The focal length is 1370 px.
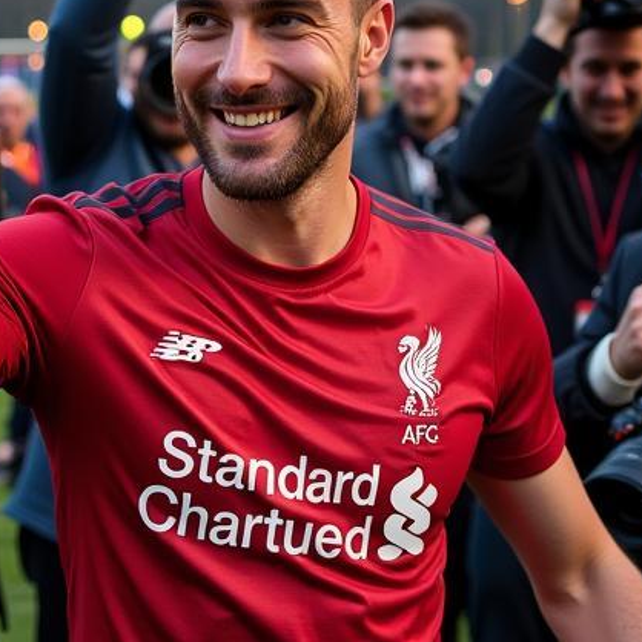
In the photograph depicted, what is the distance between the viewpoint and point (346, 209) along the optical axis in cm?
212

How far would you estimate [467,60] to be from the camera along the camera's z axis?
6121 mm

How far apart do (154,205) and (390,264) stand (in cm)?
38

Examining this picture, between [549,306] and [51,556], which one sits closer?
[51,556]

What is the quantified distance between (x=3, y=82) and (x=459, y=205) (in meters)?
8.79

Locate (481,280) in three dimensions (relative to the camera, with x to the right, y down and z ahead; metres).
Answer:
(0.25, -0.07, 2.20)

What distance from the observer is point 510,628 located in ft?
13.7

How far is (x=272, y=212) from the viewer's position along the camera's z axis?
2.02 meters

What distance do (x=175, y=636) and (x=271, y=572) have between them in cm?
15

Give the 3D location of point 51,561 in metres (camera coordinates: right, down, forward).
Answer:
(-0.70, 0.63, 3.57)

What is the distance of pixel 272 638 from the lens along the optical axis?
1874mm

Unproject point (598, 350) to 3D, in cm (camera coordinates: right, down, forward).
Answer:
(58, 6, 300)

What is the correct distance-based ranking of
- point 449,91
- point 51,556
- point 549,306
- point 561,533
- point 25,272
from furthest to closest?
point 449,91 → point 549,306 → point 51,556 → point 561,533 → point 25,272

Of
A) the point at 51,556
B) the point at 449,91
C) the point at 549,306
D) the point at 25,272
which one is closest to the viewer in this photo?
the point at 25,272

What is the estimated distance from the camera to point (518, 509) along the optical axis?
231 centimetres

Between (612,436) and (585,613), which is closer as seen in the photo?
(585,613)

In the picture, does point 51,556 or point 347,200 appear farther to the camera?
point 51,556

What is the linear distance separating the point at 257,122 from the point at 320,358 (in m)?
0.35

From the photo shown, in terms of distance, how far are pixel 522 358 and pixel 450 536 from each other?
95.1 inches

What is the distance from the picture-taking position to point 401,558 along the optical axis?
201cm

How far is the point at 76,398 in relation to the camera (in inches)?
75.1

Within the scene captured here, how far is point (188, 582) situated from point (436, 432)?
0.43 metres

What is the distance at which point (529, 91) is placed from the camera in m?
3.92
